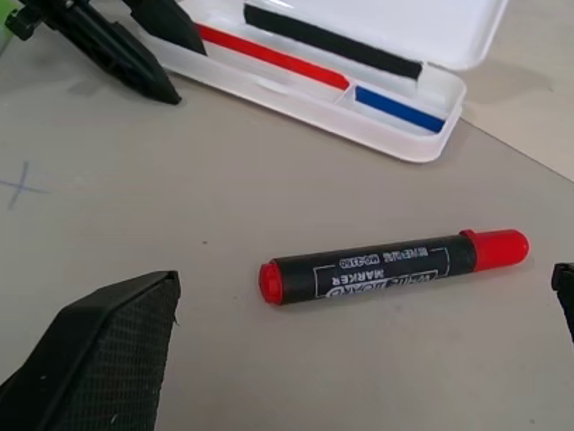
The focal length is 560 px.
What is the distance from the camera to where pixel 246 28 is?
39.8 centimetres

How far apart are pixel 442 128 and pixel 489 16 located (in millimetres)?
92

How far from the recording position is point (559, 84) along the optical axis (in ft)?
1.344

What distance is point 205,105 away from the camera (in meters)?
0.326

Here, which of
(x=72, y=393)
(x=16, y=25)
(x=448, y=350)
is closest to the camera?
(x=72, y=393)

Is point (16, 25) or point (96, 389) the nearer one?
point (96, 389)

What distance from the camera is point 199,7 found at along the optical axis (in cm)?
39.9

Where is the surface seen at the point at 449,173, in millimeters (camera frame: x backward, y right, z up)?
(-309, 92, 24)

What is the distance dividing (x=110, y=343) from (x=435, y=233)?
0.219 metres

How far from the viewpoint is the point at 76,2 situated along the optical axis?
0.288 meters

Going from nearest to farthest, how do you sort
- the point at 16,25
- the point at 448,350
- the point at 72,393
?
the point at 72,393 → the point at 448,350 → the point at 16,25

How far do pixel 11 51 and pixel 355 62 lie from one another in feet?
0.705

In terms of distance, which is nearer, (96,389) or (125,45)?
(96,389)

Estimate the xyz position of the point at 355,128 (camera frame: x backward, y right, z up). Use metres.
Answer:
(-0.312, 0.039, 0.048)

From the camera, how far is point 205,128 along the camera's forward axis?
0.309 m

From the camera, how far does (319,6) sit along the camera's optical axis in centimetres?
38.0

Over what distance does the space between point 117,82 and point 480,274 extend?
0.232 meters

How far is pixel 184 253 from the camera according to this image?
0.784 feet

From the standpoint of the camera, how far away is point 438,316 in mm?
231

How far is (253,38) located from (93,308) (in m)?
0.341

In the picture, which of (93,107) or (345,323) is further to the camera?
(93,107)

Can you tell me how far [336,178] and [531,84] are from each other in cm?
20.9

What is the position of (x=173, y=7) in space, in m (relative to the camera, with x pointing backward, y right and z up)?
(-0.337, -0.067, 0.122)
